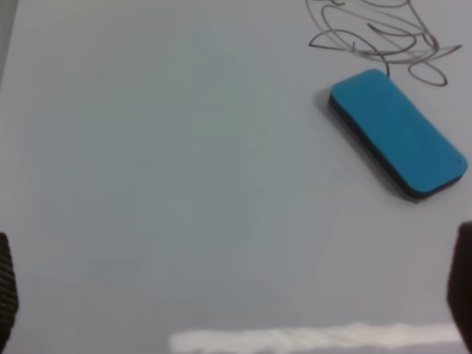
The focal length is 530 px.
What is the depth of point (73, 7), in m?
0.485
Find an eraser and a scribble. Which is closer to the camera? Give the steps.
Eraser: pixel (398, 132), depth ~ 38.3 cm
Scribble: pixel (374, 25), depth ~ 46.3 cm
Comparison: 38.3 < 46.3
Answer: eraser
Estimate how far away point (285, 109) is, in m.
0.418
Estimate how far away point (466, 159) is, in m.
0.370
